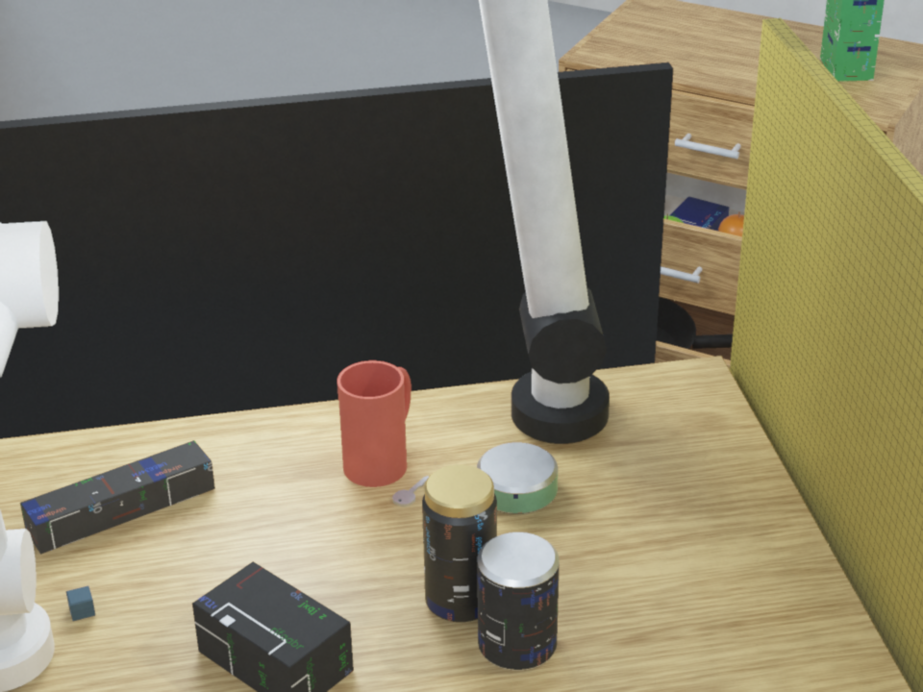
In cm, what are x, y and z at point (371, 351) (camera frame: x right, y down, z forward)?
(-11.9, 0.7, 220.9)

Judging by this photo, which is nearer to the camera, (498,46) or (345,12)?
(498,46)

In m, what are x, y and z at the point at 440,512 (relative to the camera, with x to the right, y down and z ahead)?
(-0.019, 0.152, 1.515)

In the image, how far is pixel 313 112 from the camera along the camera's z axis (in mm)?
2006

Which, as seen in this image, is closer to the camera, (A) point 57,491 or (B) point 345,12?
(A) point 57,491

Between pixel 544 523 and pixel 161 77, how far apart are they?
2967 millimetres

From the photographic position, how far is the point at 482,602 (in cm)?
150.8

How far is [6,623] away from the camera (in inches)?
59.17

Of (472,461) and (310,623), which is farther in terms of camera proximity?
(472,461)

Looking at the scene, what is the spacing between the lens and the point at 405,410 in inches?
71.15

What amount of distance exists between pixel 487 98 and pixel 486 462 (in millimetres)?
521

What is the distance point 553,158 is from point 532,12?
0.510 feet

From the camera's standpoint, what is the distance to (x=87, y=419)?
2.186m

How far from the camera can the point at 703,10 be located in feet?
9.241

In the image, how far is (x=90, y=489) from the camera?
170.1 cm

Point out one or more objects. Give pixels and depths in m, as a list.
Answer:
- cube (81,603): 1.585 m
- box (117,496): 1.695 m

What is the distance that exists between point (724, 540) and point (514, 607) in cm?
29.7

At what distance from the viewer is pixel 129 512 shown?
1713mm
